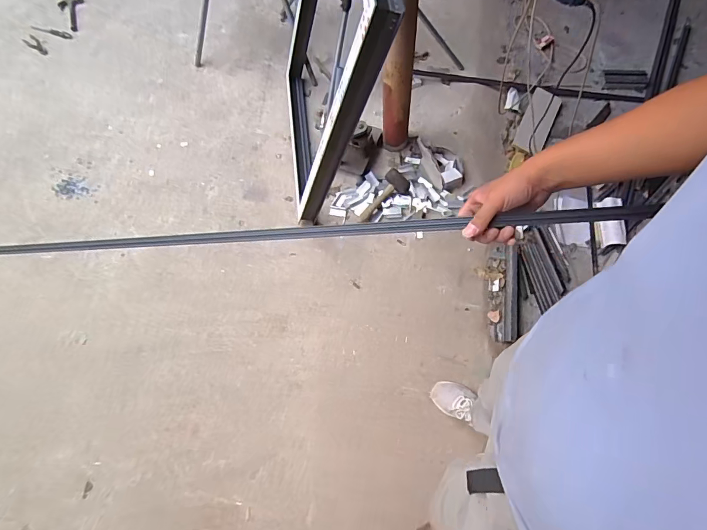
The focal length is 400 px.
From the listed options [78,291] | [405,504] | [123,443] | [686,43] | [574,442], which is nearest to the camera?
[574,442]

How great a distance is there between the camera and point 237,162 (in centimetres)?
178.2

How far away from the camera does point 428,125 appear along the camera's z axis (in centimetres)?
178.0

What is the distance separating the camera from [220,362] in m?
1.51

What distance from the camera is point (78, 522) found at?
54.73 inches

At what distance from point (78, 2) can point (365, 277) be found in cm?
206.4

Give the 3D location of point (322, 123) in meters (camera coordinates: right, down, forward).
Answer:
(-0.113, -0.539, 1.533)

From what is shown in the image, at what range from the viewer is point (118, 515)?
136.3cm

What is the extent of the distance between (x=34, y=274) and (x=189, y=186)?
0.67 meters

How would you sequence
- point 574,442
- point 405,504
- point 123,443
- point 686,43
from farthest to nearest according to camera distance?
point 686,43, point 123,443, point 405,504, point 574,442

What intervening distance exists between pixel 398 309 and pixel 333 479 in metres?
0.62

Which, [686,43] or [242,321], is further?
[686,43]

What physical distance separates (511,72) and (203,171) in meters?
1.49

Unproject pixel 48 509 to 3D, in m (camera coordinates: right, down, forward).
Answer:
(-1.005, 0.815, 1.406)

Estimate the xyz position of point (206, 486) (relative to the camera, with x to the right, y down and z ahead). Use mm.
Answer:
(-483, 742, 1370)

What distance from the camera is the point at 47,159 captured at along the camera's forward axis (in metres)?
1.85

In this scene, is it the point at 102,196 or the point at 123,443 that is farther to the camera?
the point at 102,196

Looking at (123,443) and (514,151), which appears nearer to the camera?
(123,443)

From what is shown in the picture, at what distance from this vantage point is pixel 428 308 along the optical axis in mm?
1498

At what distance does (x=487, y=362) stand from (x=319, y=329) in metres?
0.63

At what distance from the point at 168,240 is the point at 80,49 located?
1.92 meters

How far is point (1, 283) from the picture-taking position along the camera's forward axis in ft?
5.44

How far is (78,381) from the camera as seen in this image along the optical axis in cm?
154.6
